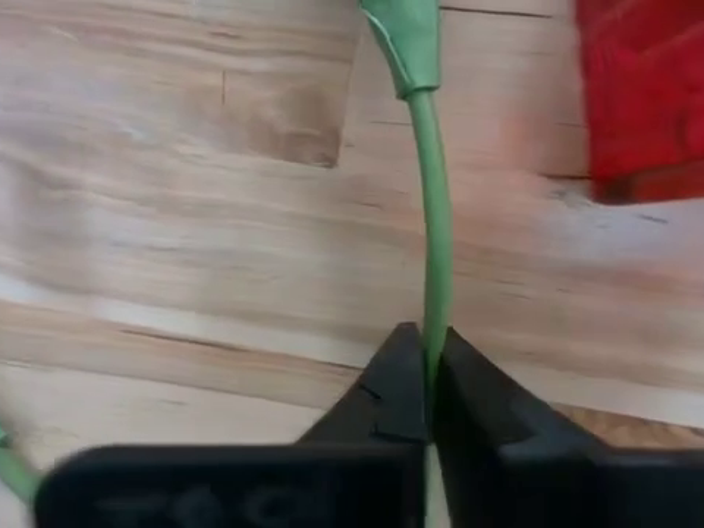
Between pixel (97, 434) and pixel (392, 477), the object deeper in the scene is pixel (97, 434).
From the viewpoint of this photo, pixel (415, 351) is 89 millimetres away.
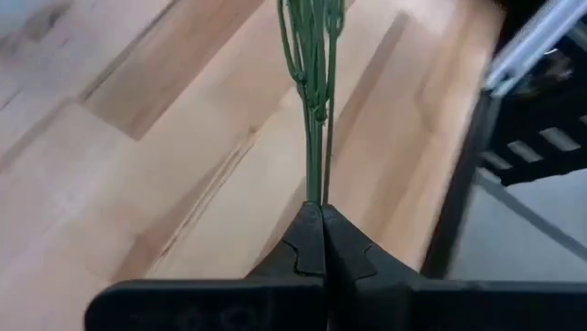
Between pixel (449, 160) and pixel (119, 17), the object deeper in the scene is pixel (449, 160).
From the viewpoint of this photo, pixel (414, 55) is 252 millimetres away.
